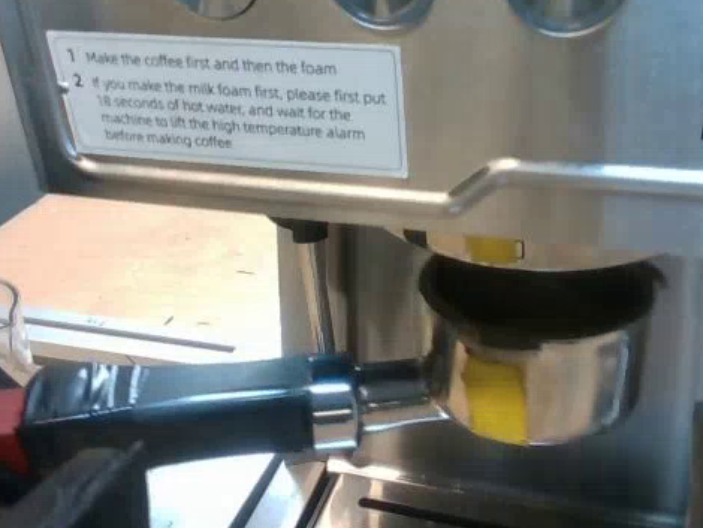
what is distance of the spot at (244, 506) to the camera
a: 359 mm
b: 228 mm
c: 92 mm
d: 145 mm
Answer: a
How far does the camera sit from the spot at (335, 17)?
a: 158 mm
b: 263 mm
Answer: a
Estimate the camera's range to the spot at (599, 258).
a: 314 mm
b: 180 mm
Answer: b
